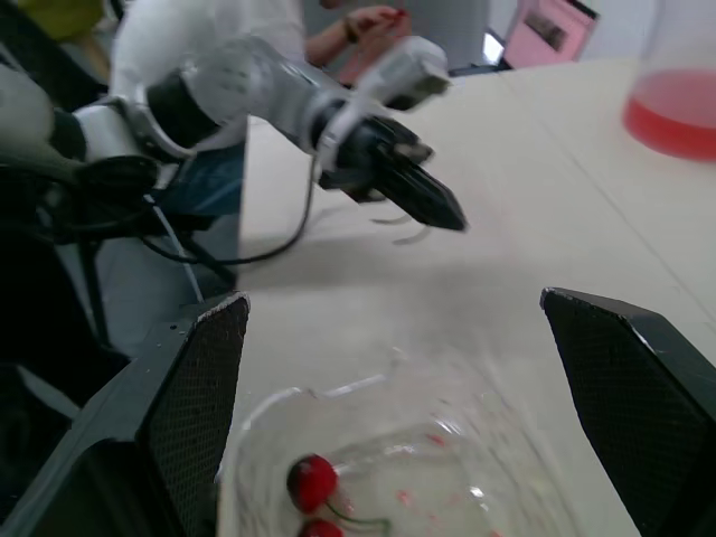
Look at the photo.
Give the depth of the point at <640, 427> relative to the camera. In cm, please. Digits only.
6.9
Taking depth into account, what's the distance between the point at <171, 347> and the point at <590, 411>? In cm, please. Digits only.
7.7
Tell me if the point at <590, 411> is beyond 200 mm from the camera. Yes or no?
No.
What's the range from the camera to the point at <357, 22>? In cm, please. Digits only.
87.8
